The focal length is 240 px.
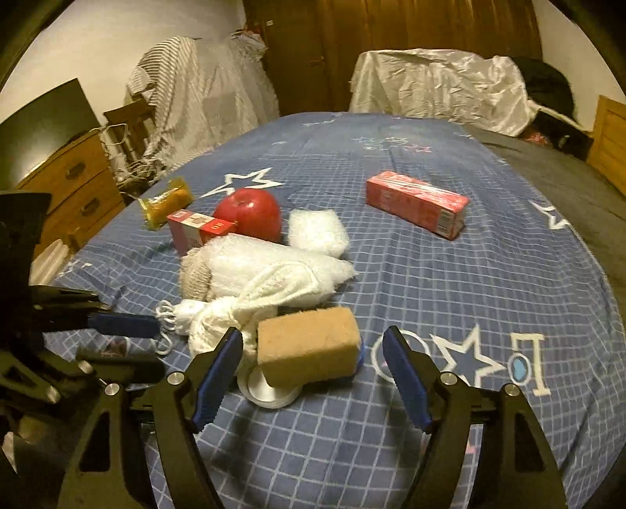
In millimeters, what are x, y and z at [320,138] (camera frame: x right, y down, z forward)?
(21, -344, 576)

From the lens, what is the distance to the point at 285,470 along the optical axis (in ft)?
0.294

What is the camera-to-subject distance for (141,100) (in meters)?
0.915

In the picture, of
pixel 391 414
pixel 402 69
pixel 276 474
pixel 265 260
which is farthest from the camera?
pixel 402 69

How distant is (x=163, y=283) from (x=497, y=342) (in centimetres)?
29.7

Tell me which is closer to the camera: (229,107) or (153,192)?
(153,192)

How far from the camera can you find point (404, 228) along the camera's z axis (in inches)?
9.56

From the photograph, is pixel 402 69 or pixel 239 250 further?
pixel 402 69

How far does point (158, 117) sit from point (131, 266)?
127.0 cm

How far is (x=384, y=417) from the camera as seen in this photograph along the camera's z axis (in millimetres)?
109

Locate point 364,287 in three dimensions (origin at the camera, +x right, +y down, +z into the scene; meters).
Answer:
(0.040, 0.015, 0.185)

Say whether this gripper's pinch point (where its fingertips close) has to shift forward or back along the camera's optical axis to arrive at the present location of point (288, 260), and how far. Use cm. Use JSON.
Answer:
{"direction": "forward", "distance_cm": 3.5}

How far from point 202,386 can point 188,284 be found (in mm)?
111

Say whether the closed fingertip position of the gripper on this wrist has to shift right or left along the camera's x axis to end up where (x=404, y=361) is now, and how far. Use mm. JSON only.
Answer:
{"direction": "right", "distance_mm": 35}

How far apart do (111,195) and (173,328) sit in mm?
1007

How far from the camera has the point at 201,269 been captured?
0.163m

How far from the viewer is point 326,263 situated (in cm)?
17.2

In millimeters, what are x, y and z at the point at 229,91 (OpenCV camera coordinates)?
(-555, -1174, 1212)

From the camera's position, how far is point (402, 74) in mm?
915

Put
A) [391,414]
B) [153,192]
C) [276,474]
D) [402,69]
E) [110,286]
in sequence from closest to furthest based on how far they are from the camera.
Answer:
[276,474] → [391,414] → [110,286] → [153,192] → [402,69]

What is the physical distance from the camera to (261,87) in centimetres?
159.3

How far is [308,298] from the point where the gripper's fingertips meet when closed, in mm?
25

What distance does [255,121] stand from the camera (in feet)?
4.806

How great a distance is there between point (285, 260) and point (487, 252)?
0.201 metres

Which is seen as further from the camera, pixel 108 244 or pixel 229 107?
pixel 229 107

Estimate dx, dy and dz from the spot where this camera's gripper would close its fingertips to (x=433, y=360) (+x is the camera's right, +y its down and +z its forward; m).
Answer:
(0.076, 0.022, 0.003)

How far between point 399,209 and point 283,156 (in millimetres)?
326
